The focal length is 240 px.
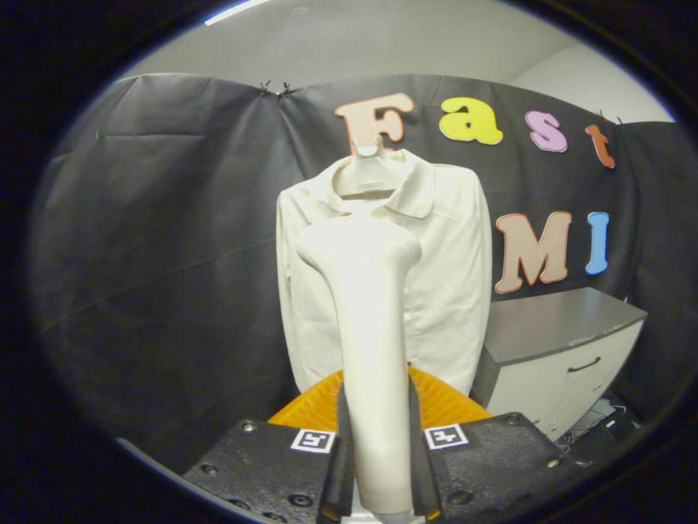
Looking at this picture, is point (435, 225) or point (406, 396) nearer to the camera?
point (406, 396)

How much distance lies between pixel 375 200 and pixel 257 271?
0.402 meters

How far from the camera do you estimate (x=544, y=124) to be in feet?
1.778

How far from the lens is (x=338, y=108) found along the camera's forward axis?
714 millimetres

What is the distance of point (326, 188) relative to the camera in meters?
0.426

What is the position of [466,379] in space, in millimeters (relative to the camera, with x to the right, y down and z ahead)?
(228, 272, 381)

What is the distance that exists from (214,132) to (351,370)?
0.781 metres

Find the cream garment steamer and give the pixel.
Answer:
(366, 328)

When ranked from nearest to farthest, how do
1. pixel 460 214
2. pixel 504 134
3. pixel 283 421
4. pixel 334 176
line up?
pixel 283 421
pixel 460 214
pixel 334 176
pixel 504 134

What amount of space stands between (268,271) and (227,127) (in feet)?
1.795

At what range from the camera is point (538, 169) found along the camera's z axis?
60.0 cm

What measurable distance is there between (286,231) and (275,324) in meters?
0.332

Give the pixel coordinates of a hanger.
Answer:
(367, 171)

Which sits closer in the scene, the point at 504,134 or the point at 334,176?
the point at 334,176

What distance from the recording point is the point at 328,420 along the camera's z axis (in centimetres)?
7.9

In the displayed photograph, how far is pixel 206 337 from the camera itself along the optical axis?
0.492m

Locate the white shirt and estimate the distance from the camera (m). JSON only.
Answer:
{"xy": [448, 276], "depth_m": 0.386}

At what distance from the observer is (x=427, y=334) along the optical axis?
404 millimetres

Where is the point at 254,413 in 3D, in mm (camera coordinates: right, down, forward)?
(-299, 491, 519)

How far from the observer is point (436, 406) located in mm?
82
